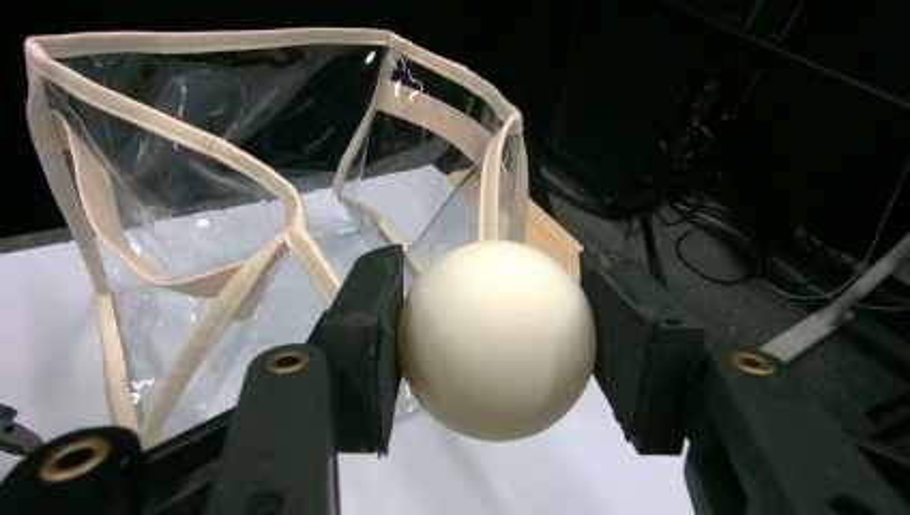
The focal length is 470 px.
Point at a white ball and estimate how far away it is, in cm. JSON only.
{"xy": [496, 340], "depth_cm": 8.4}
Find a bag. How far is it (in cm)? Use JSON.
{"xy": [235, 241], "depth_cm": 42.9}
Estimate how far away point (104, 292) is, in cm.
36.1
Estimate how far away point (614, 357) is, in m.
0.083
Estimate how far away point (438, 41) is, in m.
1.228
